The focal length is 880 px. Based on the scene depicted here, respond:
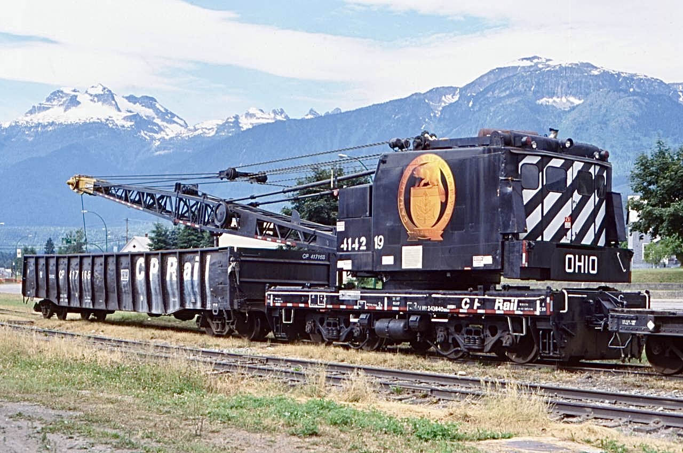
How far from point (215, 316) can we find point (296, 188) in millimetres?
4443

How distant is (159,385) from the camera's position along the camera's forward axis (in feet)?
42.6

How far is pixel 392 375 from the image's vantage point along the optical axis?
15328mm

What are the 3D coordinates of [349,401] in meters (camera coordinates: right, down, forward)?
(0.12, 2.51, 12.69)

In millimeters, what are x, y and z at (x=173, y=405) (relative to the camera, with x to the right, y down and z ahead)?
(-2125, 2260, 11148)

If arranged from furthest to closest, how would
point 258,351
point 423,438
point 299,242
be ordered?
point 299,242 → point 258,351 → point 423,438

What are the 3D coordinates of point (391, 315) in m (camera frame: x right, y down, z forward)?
(1.07, 1.91, 18.94)

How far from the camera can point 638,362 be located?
18562 millimetres

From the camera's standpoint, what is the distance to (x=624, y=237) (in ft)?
60.1

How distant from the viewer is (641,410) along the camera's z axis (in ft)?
37.4

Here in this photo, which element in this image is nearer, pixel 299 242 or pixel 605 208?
pixel 605 208

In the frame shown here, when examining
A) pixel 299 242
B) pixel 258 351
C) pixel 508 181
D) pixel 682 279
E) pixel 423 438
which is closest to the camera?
pixel 423 438

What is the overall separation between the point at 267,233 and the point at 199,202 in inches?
137

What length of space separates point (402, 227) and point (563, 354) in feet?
14.5

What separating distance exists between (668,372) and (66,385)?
9985 mm

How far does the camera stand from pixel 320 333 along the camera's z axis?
21266mm

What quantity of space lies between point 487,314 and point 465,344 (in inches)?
41.2

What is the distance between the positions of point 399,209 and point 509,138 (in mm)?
2872

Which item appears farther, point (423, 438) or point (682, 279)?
point (682, 279)

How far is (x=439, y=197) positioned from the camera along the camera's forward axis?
17891 millimetres

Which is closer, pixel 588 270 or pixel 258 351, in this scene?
pixel 588 270

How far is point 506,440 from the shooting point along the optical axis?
9688 mm

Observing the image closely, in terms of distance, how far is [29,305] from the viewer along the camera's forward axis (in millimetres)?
49375
